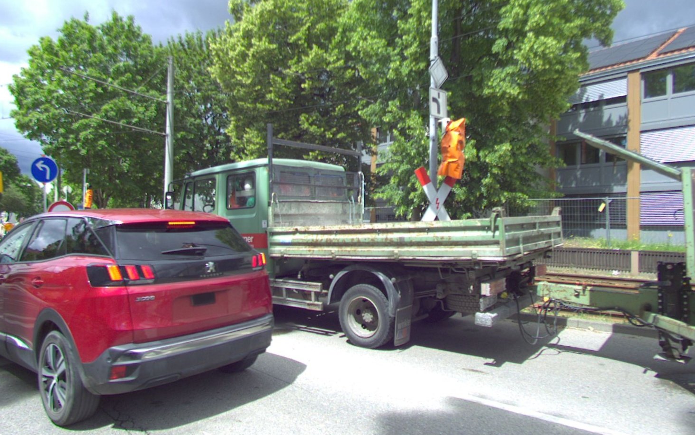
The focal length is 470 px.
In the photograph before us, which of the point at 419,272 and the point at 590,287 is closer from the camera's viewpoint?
the point at 590,287

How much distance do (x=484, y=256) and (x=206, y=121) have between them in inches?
1502

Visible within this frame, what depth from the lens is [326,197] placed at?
748cm

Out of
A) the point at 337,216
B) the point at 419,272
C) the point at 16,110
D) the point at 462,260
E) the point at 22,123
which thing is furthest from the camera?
the point at 16,110

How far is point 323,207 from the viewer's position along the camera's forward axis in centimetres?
727

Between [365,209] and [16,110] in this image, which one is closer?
[365,209]

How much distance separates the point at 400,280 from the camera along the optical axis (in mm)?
5328

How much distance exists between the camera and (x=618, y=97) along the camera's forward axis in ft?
75.6

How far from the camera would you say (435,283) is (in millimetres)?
5611

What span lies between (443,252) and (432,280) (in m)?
0.96

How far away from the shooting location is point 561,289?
17.0 ft

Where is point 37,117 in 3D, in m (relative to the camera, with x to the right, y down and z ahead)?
(-17.46, -5.46, 25.60)

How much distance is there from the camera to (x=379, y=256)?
5230 millimetres

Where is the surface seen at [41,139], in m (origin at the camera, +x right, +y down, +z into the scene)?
(-17.55, -4.35, 26.12)

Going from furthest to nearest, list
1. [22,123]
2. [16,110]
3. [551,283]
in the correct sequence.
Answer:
[16,110]
[22,123]
[551,283]

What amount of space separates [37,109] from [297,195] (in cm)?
2671

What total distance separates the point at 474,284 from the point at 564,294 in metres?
0.90

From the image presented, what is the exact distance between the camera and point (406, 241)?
16.5 ft

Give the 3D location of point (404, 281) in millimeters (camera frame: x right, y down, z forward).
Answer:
(635, 694, 5367)

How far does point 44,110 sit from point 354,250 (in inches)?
1083

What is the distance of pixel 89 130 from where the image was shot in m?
26.1

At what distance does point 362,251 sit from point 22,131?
28.0 meters

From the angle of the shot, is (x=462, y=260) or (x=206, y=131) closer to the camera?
(x=462, y=260)
